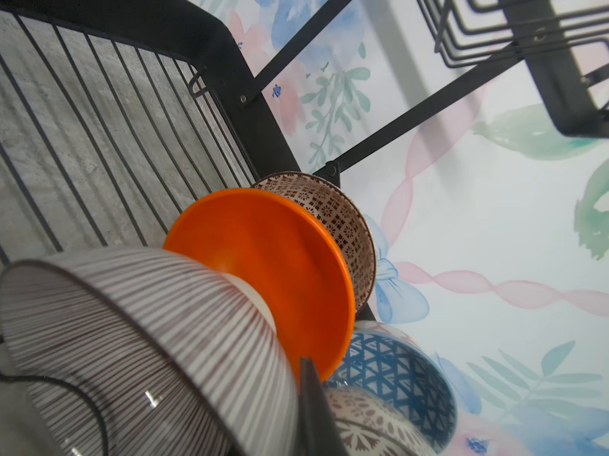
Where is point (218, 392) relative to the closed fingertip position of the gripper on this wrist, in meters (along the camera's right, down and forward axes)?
(-0.007, -0.023, -0.049)

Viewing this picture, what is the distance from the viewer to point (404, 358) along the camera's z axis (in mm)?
195

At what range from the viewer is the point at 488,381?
319 millimetres

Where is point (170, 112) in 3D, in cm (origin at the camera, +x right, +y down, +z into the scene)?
(-12.1, -9.7, 22.2)

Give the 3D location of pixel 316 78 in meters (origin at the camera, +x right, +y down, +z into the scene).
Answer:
(0.012, -0.155, 0.285)

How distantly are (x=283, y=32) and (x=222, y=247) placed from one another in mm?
252

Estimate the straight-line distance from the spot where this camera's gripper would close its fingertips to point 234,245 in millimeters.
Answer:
75

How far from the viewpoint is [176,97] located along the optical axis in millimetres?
232

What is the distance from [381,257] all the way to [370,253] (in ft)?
0.533

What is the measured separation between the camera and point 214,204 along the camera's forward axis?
0.130 m

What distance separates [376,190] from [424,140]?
0.066 metres

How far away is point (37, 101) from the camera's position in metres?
0.140

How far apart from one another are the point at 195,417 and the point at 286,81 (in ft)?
1.017

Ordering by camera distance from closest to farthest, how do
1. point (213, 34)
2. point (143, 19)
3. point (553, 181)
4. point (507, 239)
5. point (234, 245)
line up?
point (234, 245), point (143, 19), point (213, 34), point (553, 181), point (507, 239)

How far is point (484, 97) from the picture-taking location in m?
0.243

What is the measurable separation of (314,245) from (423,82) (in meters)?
0.218

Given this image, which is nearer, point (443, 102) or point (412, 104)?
point (443, 102)

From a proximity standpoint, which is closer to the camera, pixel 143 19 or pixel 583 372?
pixel 143 19

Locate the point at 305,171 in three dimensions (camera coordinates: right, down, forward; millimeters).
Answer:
(-1, -66, 320)

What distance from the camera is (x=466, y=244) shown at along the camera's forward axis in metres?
0.284

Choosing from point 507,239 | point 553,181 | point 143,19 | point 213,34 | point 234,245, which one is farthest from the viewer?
point 507,239

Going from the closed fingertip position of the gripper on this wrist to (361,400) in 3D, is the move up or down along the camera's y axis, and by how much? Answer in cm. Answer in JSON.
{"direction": "down", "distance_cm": 4.2}

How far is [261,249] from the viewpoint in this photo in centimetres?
14.7

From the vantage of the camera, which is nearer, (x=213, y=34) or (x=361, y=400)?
(x=361, y=400)

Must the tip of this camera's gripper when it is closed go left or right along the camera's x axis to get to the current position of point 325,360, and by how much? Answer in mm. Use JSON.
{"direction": "right", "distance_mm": 18}

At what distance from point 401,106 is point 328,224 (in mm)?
173

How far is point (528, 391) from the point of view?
1.006ft
